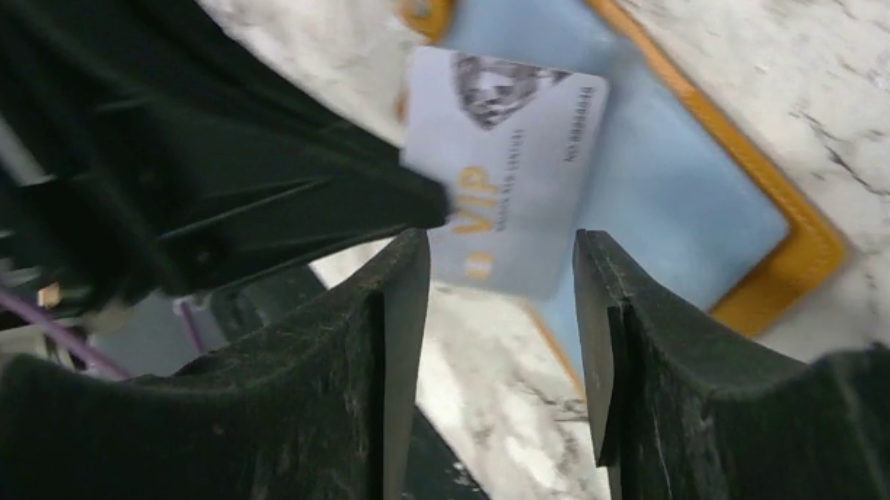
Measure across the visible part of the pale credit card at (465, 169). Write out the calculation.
Real size ≈ 5.4 cm
Edge pixels: (400, 157), (581, 190)
Apparent size = √((581 - 400)² + (190 - 157)²) = 184 px
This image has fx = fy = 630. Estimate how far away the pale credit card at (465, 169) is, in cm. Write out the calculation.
Distance from the camera = focal length × real size / apparent size = 630 × 5.4 / 184 = 18.5 cm
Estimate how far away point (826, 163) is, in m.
0.153
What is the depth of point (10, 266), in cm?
16.3
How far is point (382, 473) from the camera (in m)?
0.093
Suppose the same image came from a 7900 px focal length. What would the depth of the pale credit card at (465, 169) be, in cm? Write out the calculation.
Distance from the camera = focal length × real size / apparent size = 7900 × 5.4 / 184 = 231.8 cm
